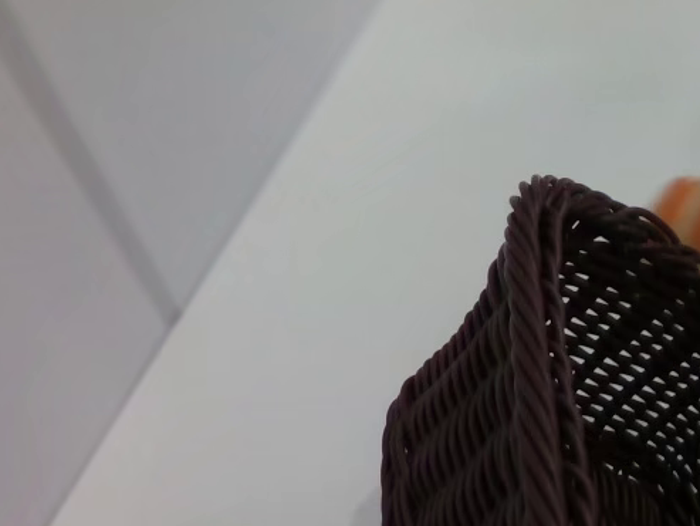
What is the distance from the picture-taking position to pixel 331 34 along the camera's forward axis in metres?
0.647

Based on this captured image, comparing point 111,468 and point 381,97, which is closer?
point 111,468

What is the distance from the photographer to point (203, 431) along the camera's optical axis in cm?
52.0

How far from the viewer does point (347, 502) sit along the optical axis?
0.466 m

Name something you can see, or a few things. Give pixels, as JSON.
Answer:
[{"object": "basket", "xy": [550, 367]}]

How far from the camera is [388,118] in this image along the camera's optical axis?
2.186 ft

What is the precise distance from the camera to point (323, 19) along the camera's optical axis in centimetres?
63.2

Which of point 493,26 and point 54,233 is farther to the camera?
point 493,26

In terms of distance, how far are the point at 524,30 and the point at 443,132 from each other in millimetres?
128

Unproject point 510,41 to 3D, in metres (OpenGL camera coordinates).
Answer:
(0.127, 0.175, -0.695)

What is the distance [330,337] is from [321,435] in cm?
6.9

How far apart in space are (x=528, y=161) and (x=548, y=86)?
3.23 inches

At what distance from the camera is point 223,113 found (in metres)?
0.548

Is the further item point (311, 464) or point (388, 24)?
point (388, 24)

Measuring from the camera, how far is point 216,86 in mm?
536

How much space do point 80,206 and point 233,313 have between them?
0.490ft

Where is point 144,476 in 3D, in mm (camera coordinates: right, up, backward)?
(-123, -128, -513)

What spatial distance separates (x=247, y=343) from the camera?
1.818 feet
